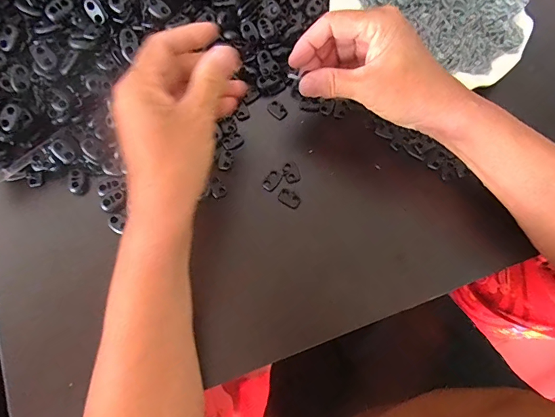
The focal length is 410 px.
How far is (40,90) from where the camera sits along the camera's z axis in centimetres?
32.0

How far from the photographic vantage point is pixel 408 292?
0.32m

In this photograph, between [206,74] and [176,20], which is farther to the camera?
[176,20]

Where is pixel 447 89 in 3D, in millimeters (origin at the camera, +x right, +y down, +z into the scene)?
(119, -84, 288)

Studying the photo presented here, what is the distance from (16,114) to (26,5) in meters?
0.08

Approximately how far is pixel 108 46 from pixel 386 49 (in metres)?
0.22

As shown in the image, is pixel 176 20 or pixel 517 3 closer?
pixel 176 20

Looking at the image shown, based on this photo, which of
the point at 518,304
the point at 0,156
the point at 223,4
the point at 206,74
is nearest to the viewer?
the point at 206,74

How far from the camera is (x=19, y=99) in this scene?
32.2 cm

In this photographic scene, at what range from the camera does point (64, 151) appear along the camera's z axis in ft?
1.10

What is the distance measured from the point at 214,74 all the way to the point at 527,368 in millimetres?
1275

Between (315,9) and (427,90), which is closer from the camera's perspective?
(427,90)

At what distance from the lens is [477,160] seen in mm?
303

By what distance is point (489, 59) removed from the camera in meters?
0.37

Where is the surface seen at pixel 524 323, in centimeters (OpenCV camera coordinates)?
(51.4, 24.0, 85.0)

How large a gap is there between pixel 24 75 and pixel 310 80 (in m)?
0.22

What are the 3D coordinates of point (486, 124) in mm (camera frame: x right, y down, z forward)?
(144, -58, 282)

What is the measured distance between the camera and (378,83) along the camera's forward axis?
11.43 inches

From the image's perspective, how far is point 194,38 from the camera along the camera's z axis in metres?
0.28

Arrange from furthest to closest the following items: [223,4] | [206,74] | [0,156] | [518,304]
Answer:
[518,304] → [223,4] → [0,156] → [206,74]

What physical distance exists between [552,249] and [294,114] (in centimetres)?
23.5

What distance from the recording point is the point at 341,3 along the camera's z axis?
408 millimetres

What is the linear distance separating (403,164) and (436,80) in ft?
0.30
